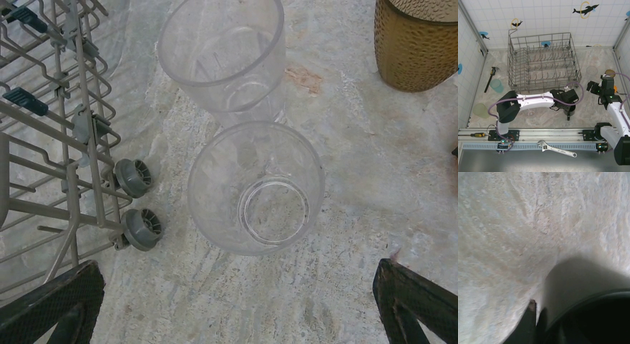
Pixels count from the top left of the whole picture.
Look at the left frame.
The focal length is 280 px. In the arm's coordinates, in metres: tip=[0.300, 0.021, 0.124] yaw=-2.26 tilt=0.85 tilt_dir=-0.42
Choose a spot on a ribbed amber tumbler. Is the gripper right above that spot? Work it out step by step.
Ribbed amber tumbler: pixel (418, 43)
Going straight down, the gripper lands at: (284, 275)
Offset right in the picture ~ 0.094 m
Offset up in the picture ~ 0.124 m
Picture right, in the arm's axes = (cos(yaw), sin(yaw)) = (cos(-2.26), sin(-2.26)) = (-0.636, -0.772)
Picture up, in the arm's axes = (-sin(yaw), cos(yaw)) = (0.772, -0.636)
Move = offset right * picture right + offset up * picture up = 0.094 * (-0.636, -0.772) + 0.124 * (0.772, -0.636) = (0.036, -0.151) m
New position = tip + move = (0.300, 0.021) + (0.036, -0.151) = (0.336, -0.130) m
Length of the move = sqrt(0.036**2 + (-0.151)**2) = 0.155 m
Lined up (within 0.02 m)? 0.155 >= 0.02, so no
